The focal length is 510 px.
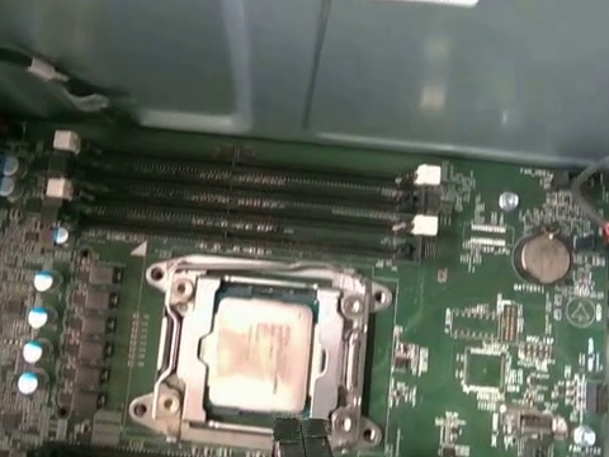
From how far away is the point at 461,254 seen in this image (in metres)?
0.218

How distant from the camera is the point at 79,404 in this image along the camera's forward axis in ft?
0.624

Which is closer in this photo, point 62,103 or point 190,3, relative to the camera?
point 190,3

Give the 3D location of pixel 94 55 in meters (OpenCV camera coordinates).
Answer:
(-0.071, -0.059, 0.167)

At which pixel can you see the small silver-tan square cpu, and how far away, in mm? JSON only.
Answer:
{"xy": [260, 349], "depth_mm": 198}

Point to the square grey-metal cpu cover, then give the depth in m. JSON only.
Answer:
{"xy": [176, 349], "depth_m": 0.199}

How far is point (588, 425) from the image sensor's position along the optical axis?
0.210 metres

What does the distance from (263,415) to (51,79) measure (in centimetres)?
15.2

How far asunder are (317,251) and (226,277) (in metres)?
0.040

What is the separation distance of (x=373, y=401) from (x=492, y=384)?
1.97 inches

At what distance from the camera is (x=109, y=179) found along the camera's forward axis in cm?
21.1

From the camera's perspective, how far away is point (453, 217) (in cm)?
22.1

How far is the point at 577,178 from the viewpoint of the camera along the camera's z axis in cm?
20.7

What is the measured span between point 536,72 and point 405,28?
0.046 metres

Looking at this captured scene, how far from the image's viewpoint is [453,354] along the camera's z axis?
0.211m

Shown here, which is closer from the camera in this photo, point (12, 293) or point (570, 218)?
point (12, 293)

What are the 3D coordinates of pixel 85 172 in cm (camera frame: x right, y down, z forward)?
(-9.2, -2.4, 20.6)

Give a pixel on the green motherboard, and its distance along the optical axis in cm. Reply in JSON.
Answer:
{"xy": [500, 371], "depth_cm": 21.1}

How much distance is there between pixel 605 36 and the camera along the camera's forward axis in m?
0.133
